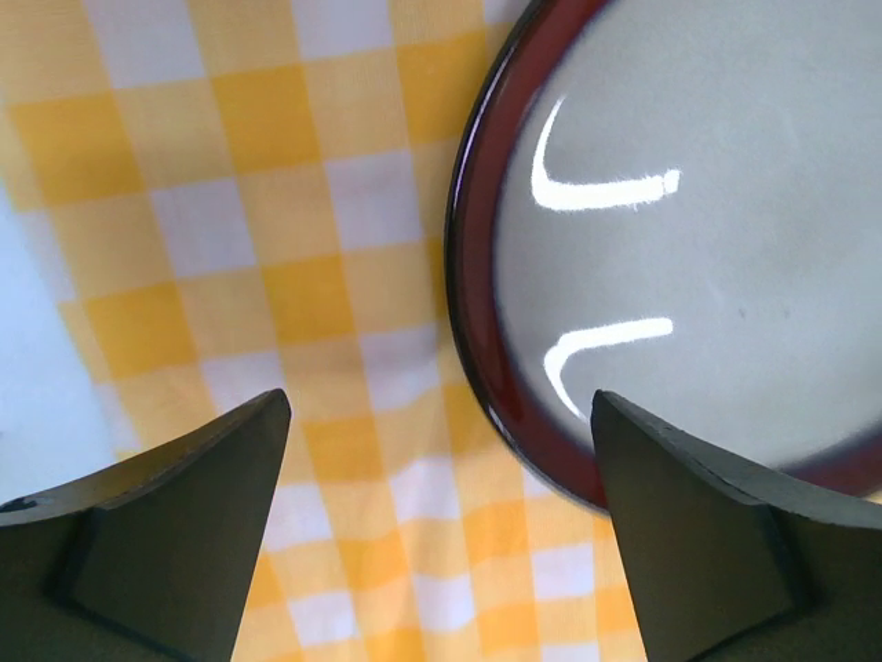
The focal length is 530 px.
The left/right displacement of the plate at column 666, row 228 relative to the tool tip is 7.0 cm right.
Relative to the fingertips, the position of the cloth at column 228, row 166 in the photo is higher.
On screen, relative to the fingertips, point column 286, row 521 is lower.
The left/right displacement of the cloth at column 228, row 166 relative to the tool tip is 5.4 cm left.
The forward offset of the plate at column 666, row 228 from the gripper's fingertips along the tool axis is 4.1 cm.
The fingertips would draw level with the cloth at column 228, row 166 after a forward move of 5.1 cm.
